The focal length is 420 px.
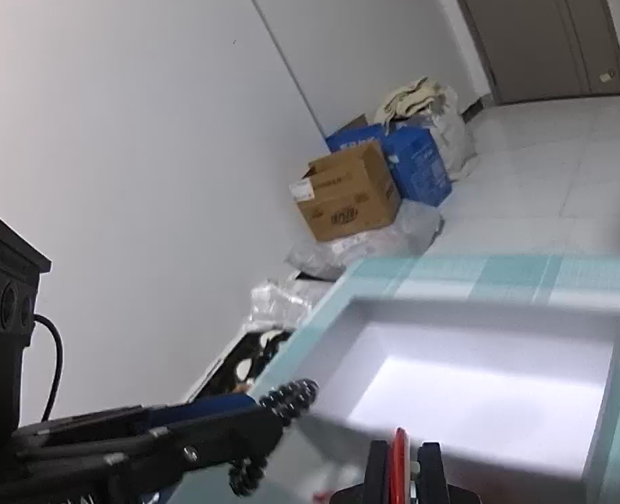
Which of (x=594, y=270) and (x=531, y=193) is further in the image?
(x=531, y=193)

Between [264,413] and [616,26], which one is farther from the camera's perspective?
[616,26]

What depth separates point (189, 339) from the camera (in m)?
1.123

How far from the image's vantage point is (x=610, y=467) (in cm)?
14.7

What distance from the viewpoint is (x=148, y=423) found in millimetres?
172

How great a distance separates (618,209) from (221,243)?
3.795ft

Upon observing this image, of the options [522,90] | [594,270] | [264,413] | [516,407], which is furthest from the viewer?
[522,90]

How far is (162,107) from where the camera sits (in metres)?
1.076

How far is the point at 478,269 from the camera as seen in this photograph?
0.350 meters

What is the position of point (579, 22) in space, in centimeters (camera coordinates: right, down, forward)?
(131.2, -136.5, 168.8)

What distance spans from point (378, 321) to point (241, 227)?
0.997m

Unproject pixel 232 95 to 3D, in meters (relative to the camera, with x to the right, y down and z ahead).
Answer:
(-0.257, -0.490, 1.222)

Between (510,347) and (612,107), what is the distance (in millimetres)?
2147

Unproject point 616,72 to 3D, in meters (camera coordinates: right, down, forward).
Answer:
(1.553, -1.119, 1.698)

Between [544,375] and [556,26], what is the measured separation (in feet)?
7.833

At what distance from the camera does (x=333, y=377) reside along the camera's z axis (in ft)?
0.893

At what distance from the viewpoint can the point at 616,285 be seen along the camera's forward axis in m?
0.249

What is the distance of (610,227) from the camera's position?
36.13 inches

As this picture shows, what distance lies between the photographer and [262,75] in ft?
4.245

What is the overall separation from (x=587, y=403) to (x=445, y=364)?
104 mm

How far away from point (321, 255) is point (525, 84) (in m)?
1.806

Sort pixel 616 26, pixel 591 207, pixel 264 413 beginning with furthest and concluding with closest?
pixel 616 26 > pixel 591 207 > pixel 264 413
